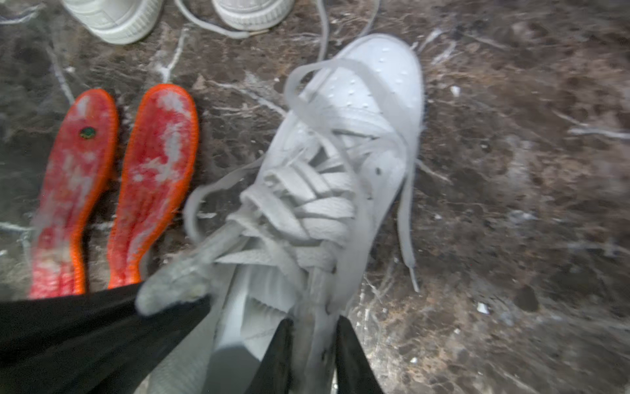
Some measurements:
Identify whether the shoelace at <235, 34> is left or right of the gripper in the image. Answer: left
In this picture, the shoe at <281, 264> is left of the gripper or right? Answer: left
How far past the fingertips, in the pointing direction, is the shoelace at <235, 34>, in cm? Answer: 18.9
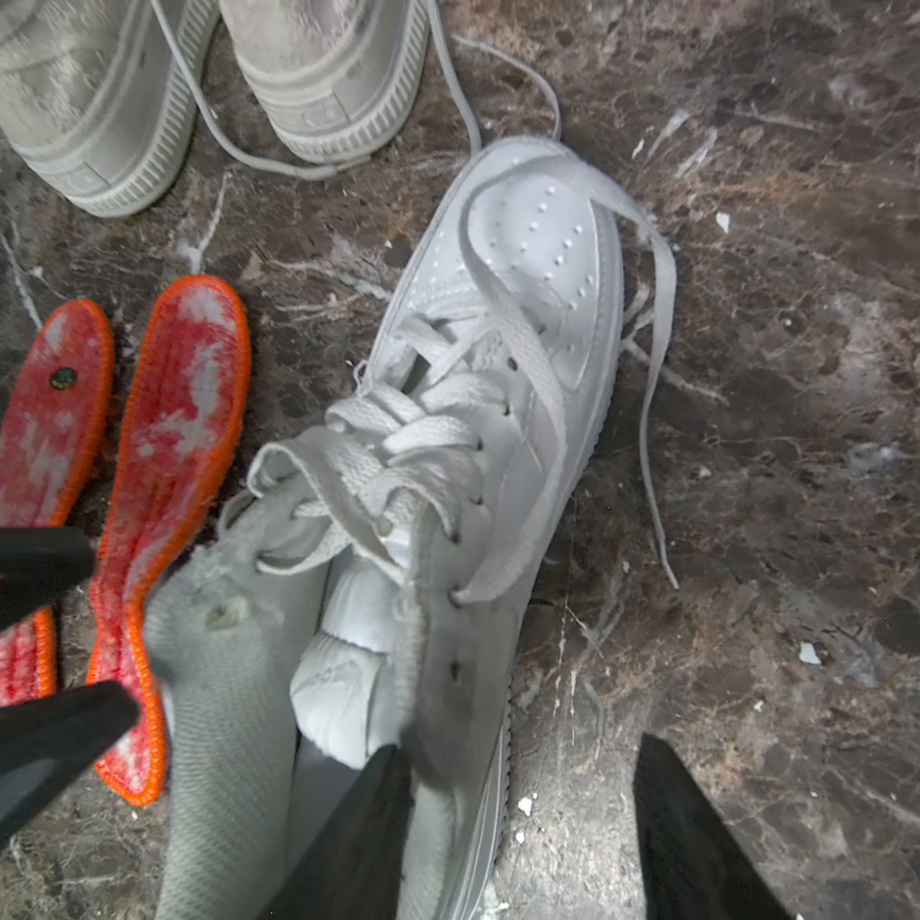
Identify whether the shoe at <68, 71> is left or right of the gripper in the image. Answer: left
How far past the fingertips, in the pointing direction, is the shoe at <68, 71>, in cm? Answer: 23.3
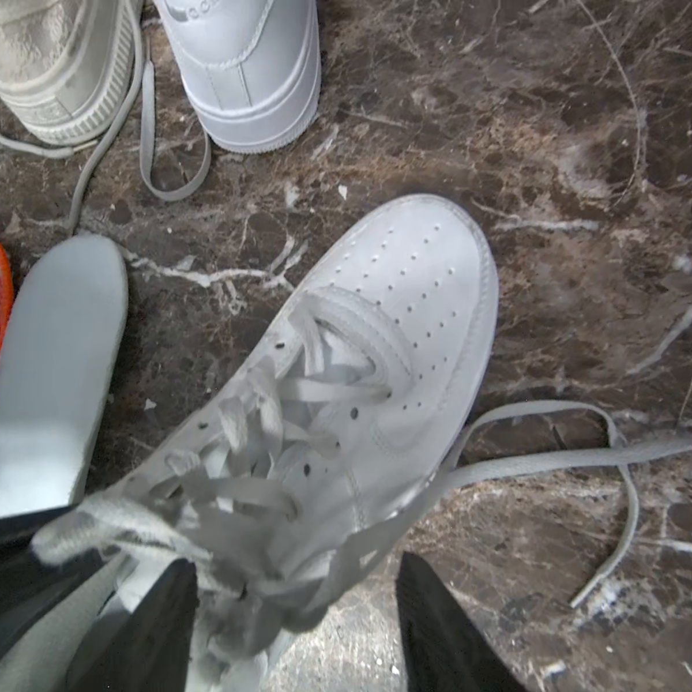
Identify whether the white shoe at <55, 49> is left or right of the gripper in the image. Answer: left
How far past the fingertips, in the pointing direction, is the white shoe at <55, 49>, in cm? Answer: 20.5
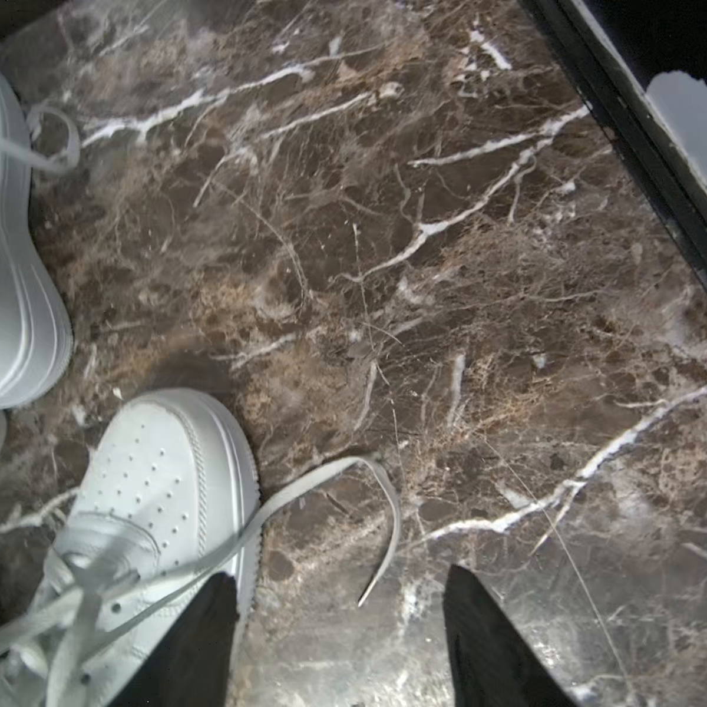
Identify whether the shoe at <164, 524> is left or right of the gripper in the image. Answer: left
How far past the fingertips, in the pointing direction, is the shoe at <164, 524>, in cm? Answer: 8.0
